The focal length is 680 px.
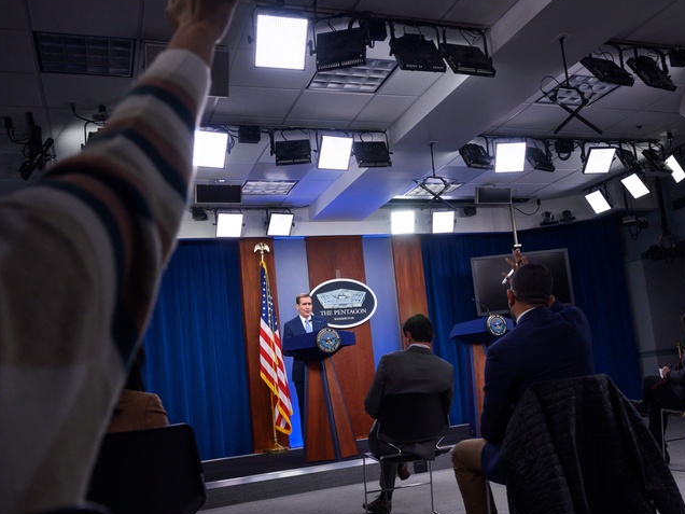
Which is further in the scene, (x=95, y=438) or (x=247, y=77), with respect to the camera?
(x=247, y=77)

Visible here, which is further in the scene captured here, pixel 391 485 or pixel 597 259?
pixel 597 259

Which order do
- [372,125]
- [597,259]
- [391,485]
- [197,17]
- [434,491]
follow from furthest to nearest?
[597,259] → [372,125] → [434,491] → [391,485] → [197,17]

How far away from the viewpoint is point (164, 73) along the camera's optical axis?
0.62m

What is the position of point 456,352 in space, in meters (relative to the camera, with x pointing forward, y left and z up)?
(9.99, -1.70, -1.43)

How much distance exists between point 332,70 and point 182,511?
3.06 metres

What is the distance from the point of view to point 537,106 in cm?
666

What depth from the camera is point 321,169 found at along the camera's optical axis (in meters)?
7.28

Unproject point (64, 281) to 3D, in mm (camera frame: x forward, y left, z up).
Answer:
(414, 161, -15)

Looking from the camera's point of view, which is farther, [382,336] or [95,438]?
[382,336]

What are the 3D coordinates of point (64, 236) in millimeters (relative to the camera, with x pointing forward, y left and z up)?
(424, 165, 12)

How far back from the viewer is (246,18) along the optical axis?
470 cm

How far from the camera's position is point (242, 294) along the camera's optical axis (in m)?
9.44

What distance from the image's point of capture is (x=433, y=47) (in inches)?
185

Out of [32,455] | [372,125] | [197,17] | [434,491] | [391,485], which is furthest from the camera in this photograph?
[372,125]

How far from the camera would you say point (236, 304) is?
945 cm

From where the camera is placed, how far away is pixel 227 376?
9147 mm

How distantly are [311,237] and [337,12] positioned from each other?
5.31m

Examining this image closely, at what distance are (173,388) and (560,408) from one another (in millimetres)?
7188

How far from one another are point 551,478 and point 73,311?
2.24 meters

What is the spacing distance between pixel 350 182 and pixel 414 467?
3.29 m

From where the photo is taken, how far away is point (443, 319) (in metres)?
10.2

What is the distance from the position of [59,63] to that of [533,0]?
3358 millimetres
